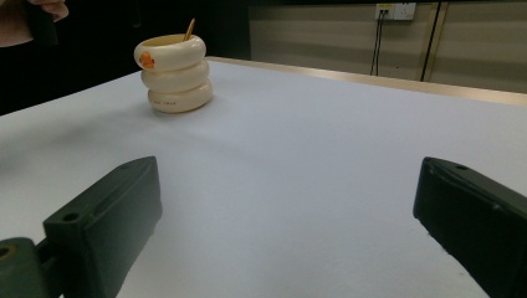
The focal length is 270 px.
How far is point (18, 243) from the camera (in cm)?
5.5
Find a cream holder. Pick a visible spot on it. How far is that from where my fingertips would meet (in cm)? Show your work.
Where the fingertips would meet: at (284, 164), depth ≈ 11.2 cm
Cream holder: at (169, 57), depth ≈ 36.0 cm
Ahead = object depth - fingertip depth = 36.0 - 11.2 = 24.8 cm
Right of the fingertips ≈ -13.4 cm
Down from the fingertips ≈ -12.8 cm
Straight-line distance = √(ahead² + right² + down²) = √(24.8² + (-13.4)² + (-12.8)²) = 31.0 cm
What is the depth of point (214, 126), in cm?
36.6
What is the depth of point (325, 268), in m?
0.180
